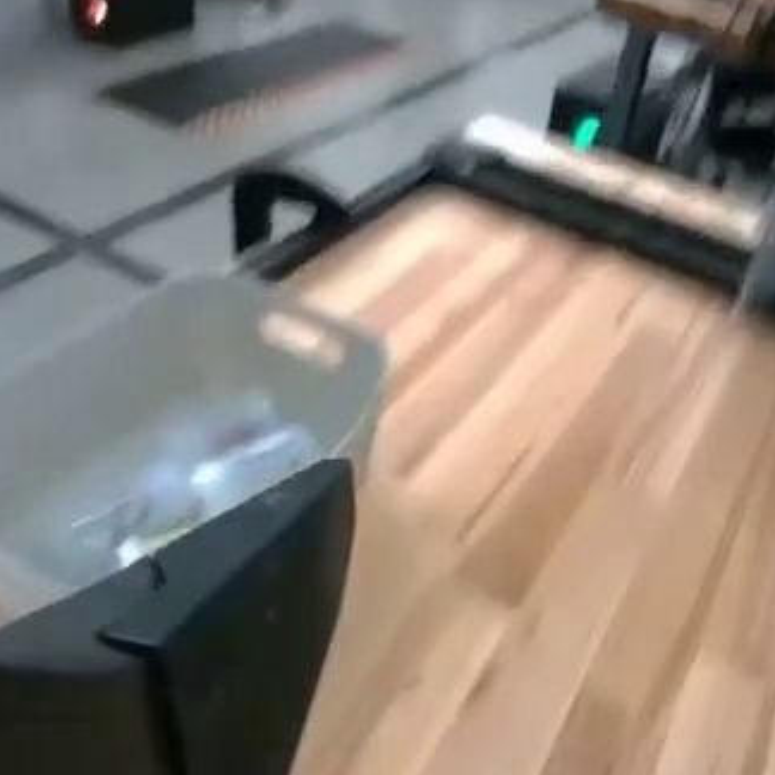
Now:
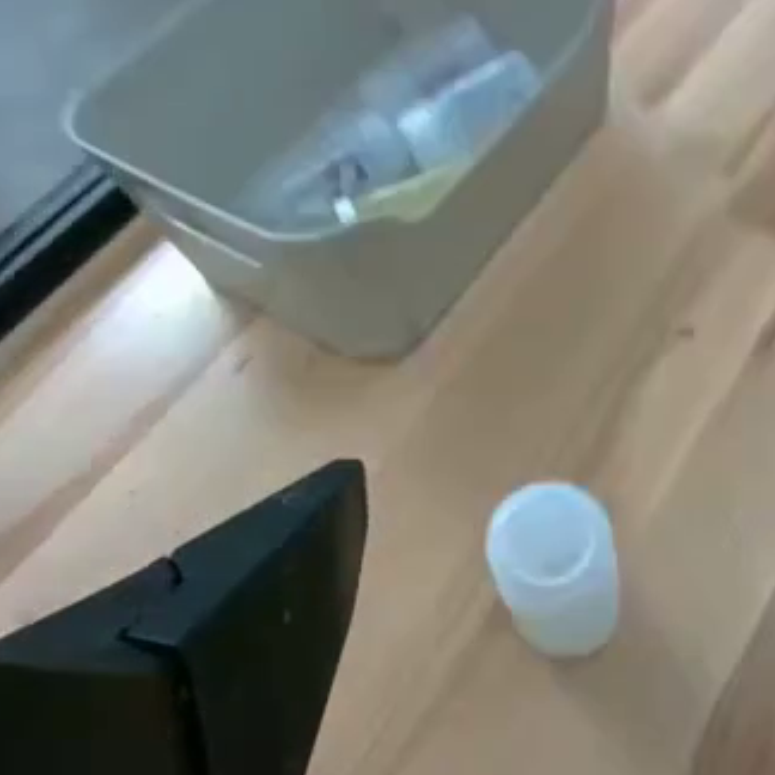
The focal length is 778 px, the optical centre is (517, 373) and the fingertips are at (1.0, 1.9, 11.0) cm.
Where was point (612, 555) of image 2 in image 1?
out of view
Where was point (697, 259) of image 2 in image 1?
[426, 617]
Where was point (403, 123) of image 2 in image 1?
[195, 475]
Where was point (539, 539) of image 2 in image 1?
out of view
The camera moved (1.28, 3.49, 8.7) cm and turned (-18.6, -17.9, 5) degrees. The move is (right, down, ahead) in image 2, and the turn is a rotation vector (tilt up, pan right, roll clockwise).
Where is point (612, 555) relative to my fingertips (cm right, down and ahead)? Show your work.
In image 1: out of view, so can't triangulate
Depth: about 19.2 cm
Right of the camera = (x - centre x) * depth / focal length = (612 - 517) * 19.2 / 778 = 2.3 cm
Down from the camera = (y - centre y) * depth / focal length = (555 - 373) * 19.2 / 778 = 4.5 cm
Offset = (right, down, depth) - fingertips = (2.3, 4.5, 19.2) - (1.0, 1.9, 11.0) = (1.3, 2.6, 8.2) cm
Between the fingers? no
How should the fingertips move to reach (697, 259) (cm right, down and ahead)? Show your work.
In image 1: (426, 617)
Lens distortion: small
Without the rotation = (426, 617) rotated by (18.6, 17.9, -5) degrees = (682, 353)
Parallax in y = 353 - 259 = 94 px
Pixels from centre = 353 - 373 = -20 px
Depth = (focal length * move down - pixels from centre * move ahead) / parallax = (778 * 3.49 - (-20) * 8.7) / 94 = (2715.22 - (-174)) / 94 = 2889.22 / 94 = 30.7 cm
Right of the camera = (x - centre x) * depth / focal length = (697 - 517) * 30.7 / 778 = 7.1 cm
Down from the camera = (y - centre y) * depth / focal length = (259 - 373) * 30.7 / 778 = -4.5 cm
Offset = (right, down, depth) - fingertips = (7.1, -4.5, 30.7) - (1.0, 1.9, 11.0) = (6.1, -6.4, 19.7) cm
Between the fingers? no
